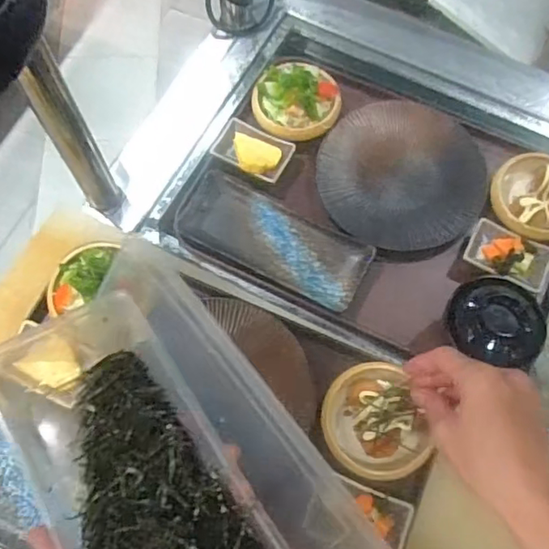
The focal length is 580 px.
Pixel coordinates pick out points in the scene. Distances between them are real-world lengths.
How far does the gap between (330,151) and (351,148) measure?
0.081ft

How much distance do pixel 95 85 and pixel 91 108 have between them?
0.069 metres

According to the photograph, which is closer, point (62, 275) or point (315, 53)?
point (62, 275)

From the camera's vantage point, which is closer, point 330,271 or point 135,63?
point 330,271

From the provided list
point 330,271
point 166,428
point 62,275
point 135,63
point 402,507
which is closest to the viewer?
point 166,428

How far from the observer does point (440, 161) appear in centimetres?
68.6

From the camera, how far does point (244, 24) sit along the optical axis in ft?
2.584

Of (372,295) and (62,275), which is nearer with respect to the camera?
(62,275)

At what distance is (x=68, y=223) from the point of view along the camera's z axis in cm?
64.5

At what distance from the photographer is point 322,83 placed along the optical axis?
707 millimetres

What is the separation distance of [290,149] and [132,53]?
1.282m

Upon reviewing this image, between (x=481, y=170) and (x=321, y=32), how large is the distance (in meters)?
0.295

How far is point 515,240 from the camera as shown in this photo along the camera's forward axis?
63.5cm

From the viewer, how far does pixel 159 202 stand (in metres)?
0.697

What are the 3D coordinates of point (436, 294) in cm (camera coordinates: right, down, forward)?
(18.1, 2.2, 65.2)

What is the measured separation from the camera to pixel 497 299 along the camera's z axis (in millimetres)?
554

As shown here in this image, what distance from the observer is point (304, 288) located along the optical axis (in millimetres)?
642

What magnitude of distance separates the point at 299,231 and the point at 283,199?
0.192 ft

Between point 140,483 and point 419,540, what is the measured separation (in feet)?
0.960

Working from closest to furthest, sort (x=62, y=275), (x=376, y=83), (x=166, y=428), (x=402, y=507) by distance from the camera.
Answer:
(x=166, y=428) < (x=402, y=507) < (x=62, y=275) < (x=376, y=83)

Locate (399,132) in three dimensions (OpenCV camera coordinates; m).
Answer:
(0.149, -0.169, 0.692)

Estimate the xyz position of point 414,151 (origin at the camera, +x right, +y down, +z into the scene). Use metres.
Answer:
(0.166, -0.146, 0.687)

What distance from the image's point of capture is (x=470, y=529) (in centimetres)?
52.9
